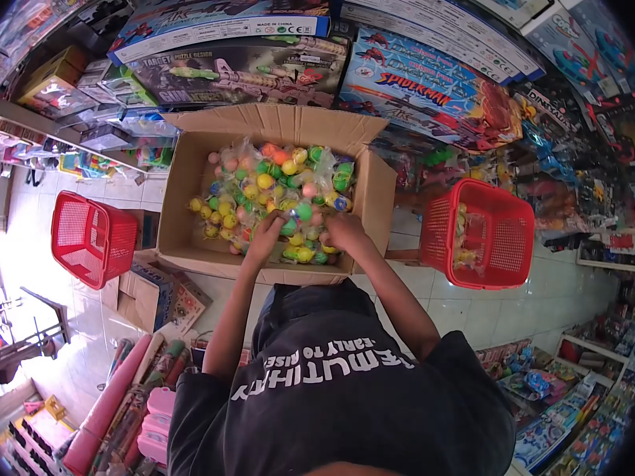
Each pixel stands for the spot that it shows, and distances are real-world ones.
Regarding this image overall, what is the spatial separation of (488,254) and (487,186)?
1.131ft

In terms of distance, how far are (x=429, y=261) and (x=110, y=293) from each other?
1.521m

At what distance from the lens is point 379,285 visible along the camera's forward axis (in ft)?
1.392

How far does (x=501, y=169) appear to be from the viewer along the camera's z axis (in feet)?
2.500

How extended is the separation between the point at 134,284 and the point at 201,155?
824mm

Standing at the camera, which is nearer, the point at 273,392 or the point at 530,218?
the point at 273,392

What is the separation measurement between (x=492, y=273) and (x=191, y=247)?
3.163 feet

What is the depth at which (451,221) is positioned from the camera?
1.801 ft

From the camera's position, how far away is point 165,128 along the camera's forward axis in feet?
2.312

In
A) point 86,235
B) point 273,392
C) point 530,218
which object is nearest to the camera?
point 273,392

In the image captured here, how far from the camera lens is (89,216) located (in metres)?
0.732

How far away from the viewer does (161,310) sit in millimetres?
1026

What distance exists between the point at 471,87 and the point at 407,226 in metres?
1.233

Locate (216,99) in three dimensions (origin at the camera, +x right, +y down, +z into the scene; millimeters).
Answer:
(-234, -326, 469)

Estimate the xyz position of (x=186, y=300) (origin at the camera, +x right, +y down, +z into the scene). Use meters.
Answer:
(-0.745, 0.357, 1.219)

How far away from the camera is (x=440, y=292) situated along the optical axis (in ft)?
4.909

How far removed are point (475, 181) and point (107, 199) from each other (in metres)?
2.094

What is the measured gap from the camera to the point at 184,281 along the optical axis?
1244 millimetres

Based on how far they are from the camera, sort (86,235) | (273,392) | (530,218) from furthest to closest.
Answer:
(86,235), (530,218), (273,392)

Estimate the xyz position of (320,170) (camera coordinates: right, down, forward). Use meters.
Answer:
(0.008, -0.157, 0.555)

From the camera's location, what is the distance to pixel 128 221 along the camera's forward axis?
73.0cm

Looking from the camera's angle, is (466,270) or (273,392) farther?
(466,270)
